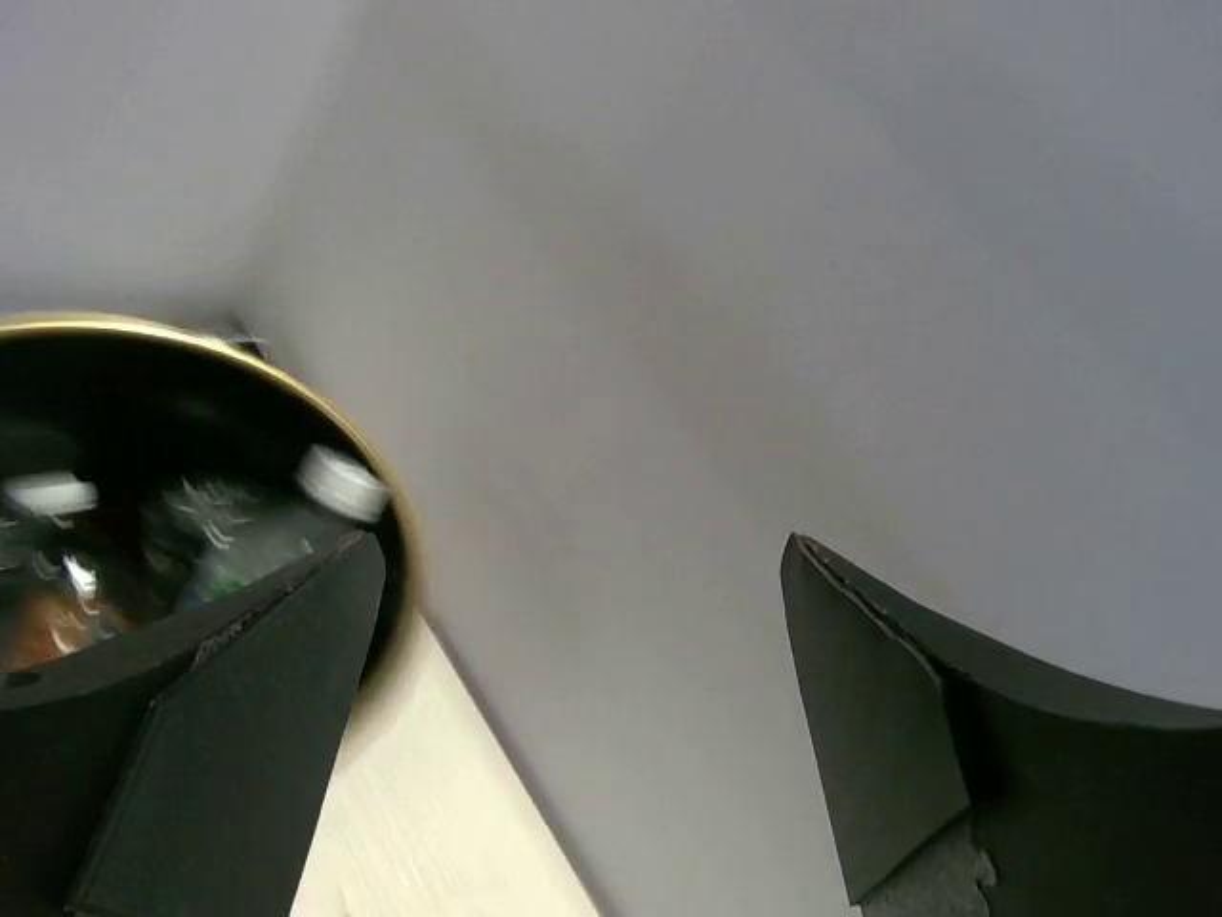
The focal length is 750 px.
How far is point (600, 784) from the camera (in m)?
0.57
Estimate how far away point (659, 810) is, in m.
0.54
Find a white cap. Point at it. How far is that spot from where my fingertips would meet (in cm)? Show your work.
Where the fingertips would meet: at (579, 553), depth: about 14.9 cm
White cap: at (333, 478), depth: about 35.7 cm
Ahead = object depth - fingertip depth = 35.7 - 14.9 = 20.8 cm
Right of the fingertips: about -12.7 cm
Down from the fingertips: about -1.2 cm
Total distance = sqrt(ahead^2 + right^2 + down^2) = sqrt(20.8^2 + (-12.7)^2 + (-1.2)^2) = 24.4 cm
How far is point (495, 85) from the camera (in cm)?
52.4
